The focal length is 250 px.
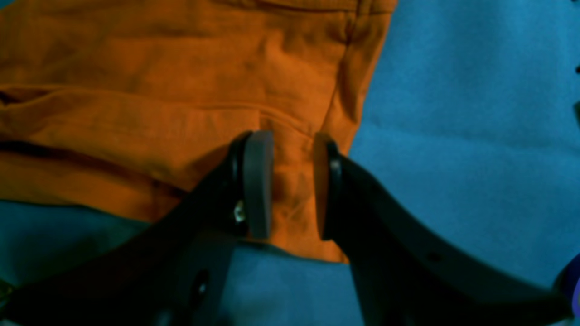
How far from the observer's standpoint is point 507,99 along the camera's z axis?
16.1cm

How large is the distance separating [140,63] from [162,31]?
0.076 ft

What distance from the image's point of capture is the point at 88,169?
0.502 feet

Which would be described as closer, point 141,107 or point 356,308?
point 141,107

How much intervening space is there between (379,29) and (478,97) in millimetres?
85

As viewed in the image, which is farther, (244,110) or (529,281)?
(529,281)

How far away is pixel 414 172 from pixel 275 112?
0.328 ft

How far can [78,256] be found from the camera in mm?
164

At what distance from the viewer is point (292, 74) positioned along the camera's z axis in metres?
0.14

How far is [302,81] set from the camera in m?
0.14

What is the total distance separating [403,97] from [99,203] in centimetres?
20.0

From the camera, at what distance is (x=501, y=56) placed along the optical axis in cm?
15.9

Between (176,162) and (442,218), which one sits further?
(442,218)

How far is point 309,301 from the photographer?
0.548 ft

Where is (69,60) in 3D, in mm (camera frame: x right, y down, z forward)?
(-133, -62, 148)

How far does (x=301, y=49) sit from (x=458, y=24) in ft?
0.34

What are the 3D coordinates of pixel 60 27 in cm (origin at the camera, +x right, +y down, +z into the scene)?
(-14.1, -8.4, 15.0)

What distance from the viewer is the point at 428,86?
16.1 centimetres

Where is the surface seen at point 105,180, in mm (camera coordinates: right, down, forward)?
(-114, 10, 152)

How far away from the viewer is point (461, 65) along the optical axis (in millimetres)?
160

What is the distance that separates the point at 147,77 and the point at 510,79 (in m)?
0.23
